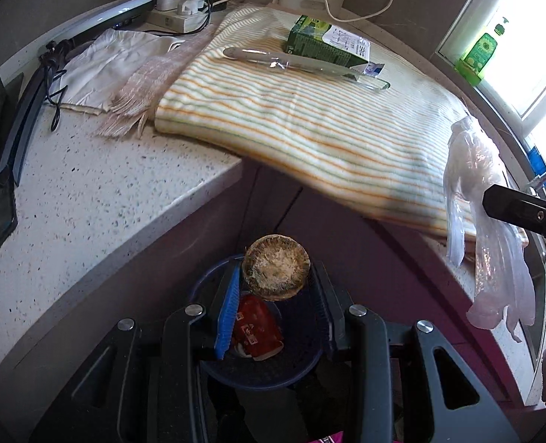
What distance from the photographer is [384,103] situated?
9.73 inches

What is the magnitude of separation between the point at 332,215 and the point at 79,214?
29.0 centimetres

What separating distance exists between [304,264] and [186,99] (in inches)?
6.04

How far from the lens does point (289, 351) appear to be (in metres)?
0.456

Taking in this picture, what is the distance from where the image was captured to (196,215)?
0.240 m

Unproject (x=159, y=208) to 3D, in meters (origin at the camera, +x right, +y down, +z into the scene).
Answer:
(-0.077, -0.008, 0.144)

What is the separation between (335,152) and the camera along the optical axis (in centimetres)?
18.9

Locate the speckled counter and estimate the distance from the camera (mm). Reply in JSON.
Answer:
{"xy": [86, 197], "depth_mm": 131}

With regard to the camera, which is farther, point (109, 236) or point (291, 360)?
point (291, 360)

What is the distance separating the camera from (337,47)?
214mm

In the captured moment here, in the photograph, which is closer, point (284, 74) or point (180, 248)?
point (284, 74)

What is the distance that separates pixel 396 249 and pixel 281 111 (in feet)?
0.675

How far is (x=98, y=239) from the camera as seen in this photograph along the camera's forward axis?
12.4 cm

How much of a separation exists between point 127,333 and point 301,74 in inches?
11.14

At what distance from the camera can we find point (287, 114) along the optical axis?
187 mm

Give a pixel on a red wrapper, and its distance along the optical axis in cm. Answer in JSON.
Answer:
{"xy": [256, 328], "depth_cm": 50.5}

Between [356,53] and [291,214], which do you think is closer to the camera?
[356,53]

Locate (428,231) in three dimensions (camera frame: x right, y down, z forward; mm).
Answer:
(147, 11, 182)

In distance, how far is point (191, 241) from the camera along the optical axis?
28.7cm
